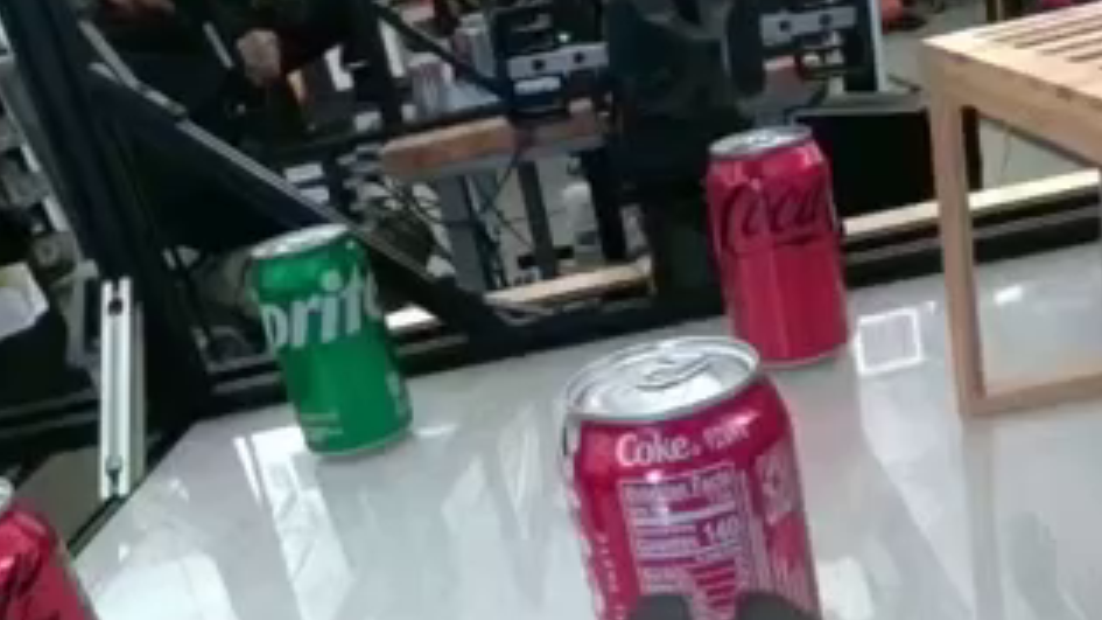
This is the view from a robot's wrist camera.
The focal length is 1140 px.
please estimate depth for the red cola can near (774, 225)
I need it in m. approximately 0.600 m
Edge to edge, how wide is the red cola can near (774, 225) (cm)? approximately 6.8 cm
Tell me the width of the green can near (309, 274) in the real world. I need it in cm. approximately 6.2 cm
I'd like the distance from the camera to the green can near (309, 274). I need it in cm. approximately 62.0 cm
